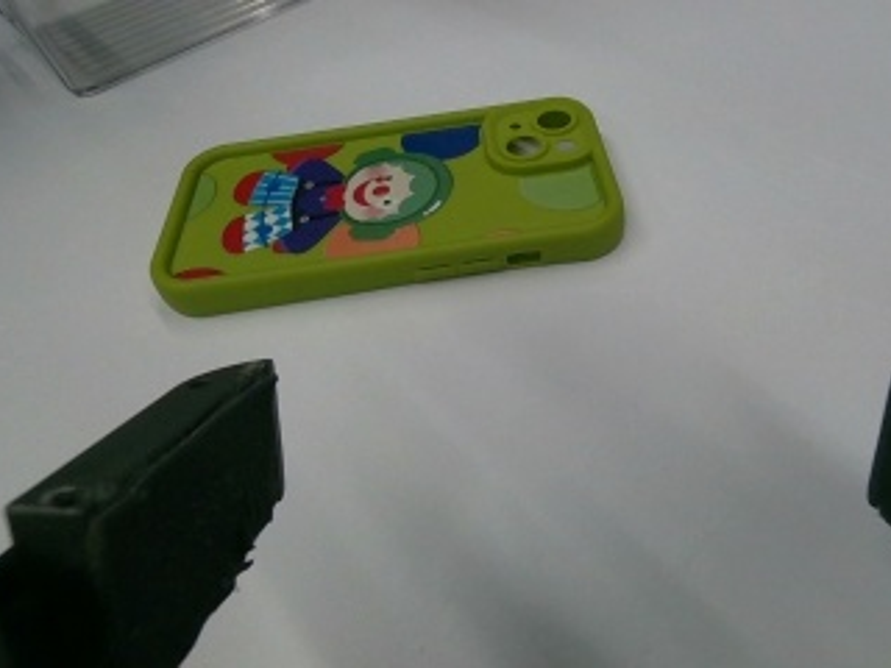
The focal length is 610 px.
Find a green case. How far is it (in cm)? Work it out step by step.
Location: (324, 215)
Edges: (160, 238), (612, 172)
Size in pixels = √((612 − 160)² + (238 − 172)²) = 457 px
Real size ≈ 15.1 cm
Distance = focal length × real size / size in pixels = 610 × 15.1 / 457 = 20.2 cm
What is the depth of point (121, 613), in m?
0.057
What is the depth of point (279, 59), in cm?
29.3
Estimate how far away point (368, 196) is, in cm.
20.6
